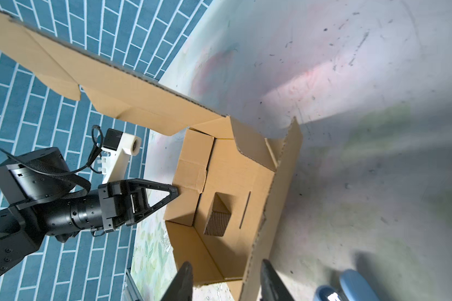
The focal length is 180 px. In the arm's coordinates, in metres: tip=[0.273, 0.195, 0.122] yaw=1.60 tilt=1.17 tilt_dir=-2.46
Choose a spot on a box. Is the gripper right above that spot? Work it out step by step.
Box: at (233, 175)
Where the gripper would land: (329, 256)
Error right in the image ≈ -0.103 m
Error up in the image ≈ 0.089 m
Image right, in the arm's axes = (cos(yaw), sin(yaw)) = (cos(1.60), sin(1.60)) = (-0.029, 1.000)
Image up, in the arm's axes = (-sin(yaw), cos(yaw)) = (-1.000, -0.029)
Move = error right · image right + error up · image up = -0.103 · (-0.029, 1.000) + 0.089 · (-1.000, -0.029) = (-0.086, -0.106) m
Target = tip + move = (0.273, 0.195) + (-0.086, -0.106) = (0.187, 0.089) m
Distance to move = √((-0.086)² + (-0.106)²) = 0.136 m
Lined up (within 0.02 m)? 0.136 ≥ 0.02, so no
